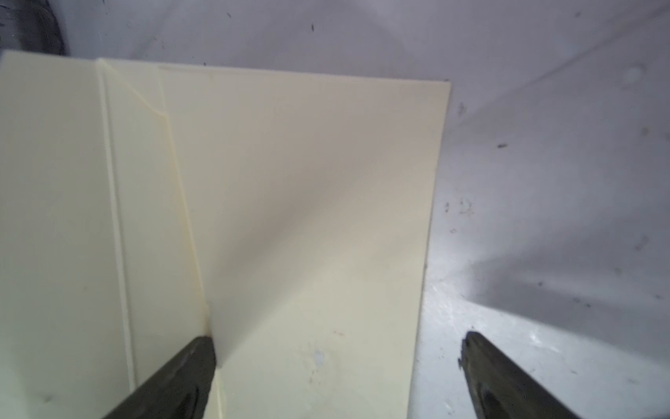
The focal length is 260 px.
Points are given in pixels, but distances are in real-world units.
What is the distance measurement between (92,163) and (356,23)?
0.327 ft

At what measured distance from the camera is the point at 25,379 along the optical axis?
0.241ft

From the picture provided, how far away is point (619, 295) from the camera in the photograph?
0.086 meters

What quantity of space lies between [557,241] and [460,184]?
0.116ft

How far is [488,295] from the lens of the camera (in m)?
0.107

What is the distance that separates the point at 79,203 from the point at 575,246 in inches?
6.15

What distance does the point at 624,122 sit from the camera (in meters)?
0.073

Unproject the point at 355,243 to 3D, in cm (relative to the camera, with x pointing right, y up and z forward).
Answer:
(0.9, -1.4, 11.6)

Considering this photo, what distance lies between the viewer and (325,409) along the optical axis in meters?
0.147

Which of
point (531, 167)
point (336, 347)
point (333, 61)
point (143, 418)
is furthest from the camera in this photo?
point (336, 347)

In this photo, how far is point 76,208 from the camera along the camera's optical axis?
0.077 meters

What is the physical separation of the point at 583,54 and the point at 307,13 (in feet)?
0.313

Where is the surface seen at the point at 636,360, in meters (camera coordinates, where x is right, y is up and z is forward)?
(0.100, -0.047, 0.090)

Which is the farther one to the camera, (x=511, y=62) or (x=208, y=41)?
(x=208, y=41)

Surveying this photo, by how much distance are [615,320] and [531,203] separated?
0.045m

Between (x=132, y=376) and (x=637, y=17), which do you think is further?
(x=132, y=376)

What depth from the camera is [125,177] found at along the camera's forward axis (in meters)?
0.084

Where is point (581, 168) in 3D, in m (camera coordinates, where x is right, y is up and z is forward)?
(0.076, 0.012, 0.081)

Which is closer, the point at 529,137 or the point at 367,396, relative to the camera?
the point at 529,137

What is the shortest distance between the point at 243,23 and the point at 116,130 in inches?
3.03

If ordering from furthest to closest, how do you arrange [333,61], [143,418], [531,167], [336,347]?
[336,347]
[333,61]
[531,167]
[143,418]

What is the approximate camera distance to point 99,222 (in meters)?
0.081

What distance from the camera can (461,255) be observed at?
107mm
